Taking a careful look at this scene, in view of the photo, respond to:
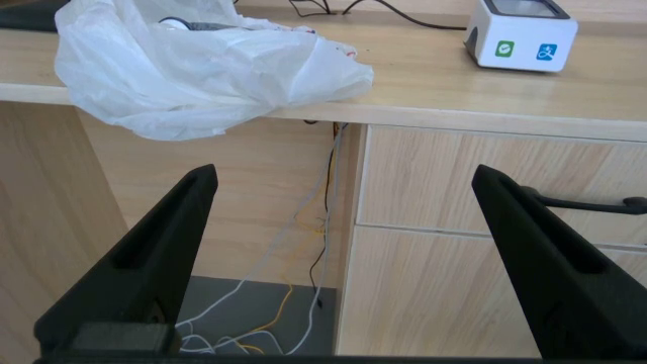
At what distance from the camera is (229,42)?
21.0 cm

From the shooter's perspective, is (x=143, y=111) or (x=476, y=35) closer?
(x=143, y=111)

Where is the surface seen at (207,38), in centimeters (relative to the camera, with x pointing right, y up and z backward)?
(-7.6, 10.1, -21.8)

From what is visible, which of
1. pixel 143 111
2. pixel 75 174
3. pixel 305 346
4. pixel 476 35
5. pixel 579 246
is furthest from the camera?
pixel 305 346

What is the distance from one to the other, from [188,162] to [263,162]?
223 millimetres

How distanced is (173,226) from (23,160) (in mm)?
939

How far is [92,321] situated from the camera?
0.212ft

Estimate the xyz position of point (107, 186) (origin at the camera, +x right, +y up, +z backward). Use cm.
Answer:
(-66.0, 1.1, -101.3)

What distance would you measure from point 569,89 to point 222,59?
361mm

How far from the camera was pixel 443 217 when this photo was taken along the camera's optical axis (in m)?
0.39

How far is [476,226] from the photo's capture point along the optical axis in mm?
391

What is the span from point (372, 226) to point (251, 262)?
2.757 ft

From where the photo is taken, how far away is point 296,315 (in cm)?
111.6

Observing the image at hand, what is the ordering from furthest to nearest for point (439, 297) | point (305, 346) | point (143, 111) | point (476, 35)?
point (305, 346) → point (439, 297) → point (476, 35) → point (143, 111)

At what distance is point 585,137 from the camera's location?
0.30 meters

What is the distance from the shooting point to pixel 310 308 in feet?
3.71

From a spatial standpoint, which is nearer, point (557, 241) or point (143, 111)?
point (557, 241)

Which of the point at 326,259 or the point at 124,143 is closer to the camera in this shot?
the point at 124,143

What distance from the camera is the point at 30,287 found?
83.1cm

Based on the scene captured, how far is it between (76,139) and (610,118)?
1.10m

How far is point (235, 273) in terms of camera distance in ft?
3.96

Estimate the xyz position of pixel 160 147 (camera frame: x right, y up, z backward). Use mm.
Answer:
(-449, 120, -915)

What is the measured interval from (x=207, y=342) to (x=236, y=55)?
1073 mm
